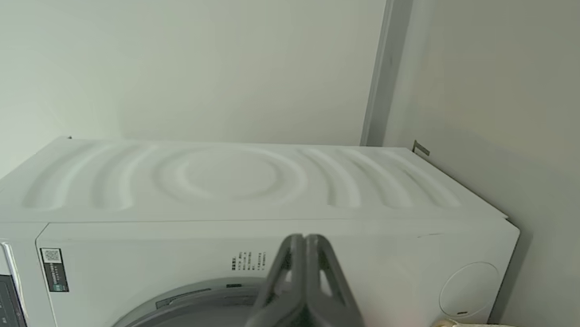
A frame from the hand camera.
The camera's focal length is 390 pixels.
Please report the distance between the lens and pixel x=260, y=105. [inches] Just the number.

40.0

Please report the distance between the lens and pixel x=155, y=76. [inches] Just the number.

38.0

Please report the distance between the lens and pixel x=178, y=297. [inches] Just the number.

19.8

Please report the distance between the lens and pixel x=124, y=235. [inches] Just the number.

19.1

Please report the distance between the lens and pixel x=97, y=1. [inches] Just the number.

35.4

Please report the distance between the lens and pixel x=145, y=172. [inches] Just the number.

25.6

